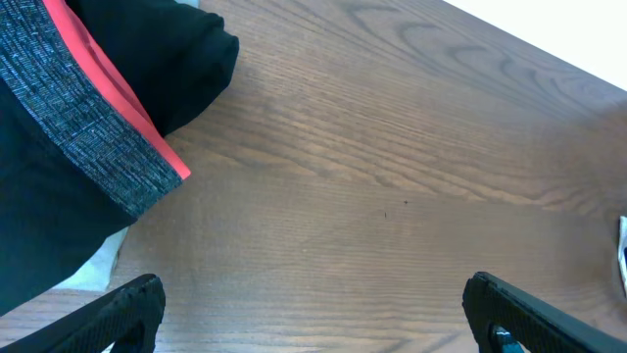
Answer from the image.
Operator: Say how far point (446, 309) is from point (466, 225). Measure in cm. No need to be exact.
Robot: around 12 cm
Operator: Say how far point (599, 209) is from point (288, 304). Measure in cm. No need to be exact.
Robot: around 67 cm
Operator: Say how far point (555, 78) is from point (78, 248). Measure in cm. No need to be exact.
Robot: around 85 cm
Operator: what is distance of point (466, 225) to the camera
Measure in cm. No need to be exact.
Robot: around 45 cm
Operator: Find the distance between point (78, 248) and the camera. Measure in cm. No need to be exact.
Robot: around 18 cm
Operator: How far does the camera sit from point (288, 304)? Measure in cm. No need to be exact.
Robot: around 32 cm
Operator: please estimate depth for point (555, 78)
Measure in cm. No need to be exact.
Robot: around 67 cm
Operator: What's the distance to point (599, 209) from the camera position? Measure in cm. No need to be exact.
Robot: around 63 cm
